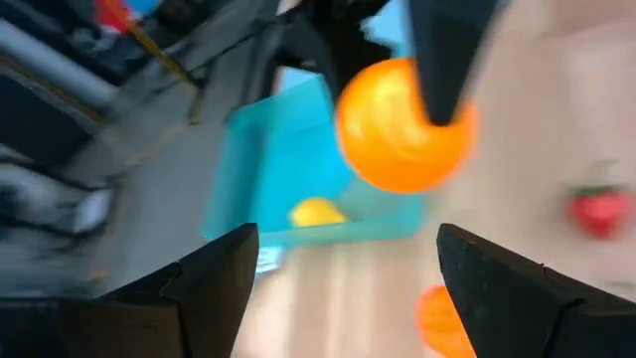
Prompt: Does the strawberry at 597,204 sit sideways between the orange ball at 402,152 and the image's left edge?
[a] no
[b] yes
Response: a

Prompt: If we keep only the pixel columns to the right of the orange ball at 402,152's center, is the strawberry at 597,204's center kept?
[a] yes
[b] no
Response: a

